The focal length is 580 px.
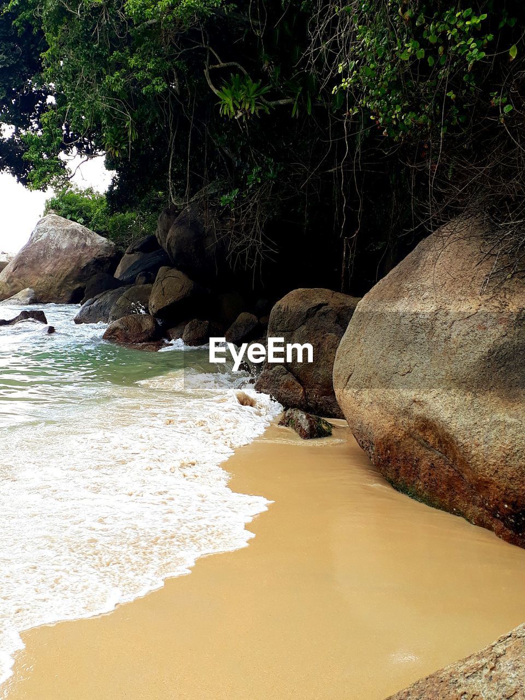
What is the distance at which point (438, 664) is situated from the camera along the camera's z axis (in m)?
2.36

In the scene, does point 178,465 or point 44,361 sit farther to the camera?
point 44,361

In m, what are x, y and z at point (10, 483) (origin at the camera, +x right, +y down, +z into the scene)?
(-1.89, 1.00, 4.33)

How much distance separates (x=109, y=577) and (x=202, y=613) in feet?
2.06

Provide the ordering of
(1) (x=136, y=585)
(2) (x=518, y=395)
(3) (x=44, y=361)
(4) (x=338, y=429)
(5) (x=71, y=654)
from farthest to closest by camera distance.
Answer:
(3) (x=44, y=361)
(4) (x=338, y=429)
(2) (x=518, y=395)
(1) (x=136, y=585)
(5) (x=71, y=654)

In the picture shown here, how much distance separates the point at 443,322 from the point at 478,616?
2.18m

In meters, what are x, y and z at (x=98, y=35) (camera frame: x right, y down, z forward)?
(-2.40, -4.62, 8.45)

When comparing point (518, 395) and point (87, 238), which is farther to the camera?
point (87, 238)

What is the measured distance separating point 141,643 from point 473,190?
4.15 meters

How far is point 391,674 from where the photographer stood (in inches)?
90.1

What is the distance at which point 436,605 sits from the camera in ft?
9.25

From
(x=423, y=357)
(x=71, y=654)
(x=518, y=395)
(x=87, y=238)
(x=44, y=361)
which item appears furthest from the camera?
(x=87, y=238)

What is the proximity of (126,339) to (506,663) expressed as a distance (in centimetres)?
1250

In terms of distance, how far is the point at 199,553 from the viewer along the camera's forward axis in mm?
3359

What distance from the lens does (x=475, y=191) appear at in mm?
4742

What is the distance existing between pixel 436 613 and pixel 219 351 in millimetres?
9471

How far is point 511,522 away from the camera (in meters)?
3.60

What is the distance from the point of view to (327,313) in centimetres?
743

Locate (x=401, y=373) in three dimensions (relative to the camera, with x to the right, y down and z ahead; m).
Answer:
(1.08, 0.18, 4.46)

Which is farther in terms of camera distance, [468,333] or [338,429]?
[338,429]

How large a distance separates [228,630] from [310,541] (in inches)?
40.5

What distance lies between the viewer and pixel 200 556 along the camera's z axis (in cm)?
331

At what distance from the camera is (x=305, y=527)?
12.2ft
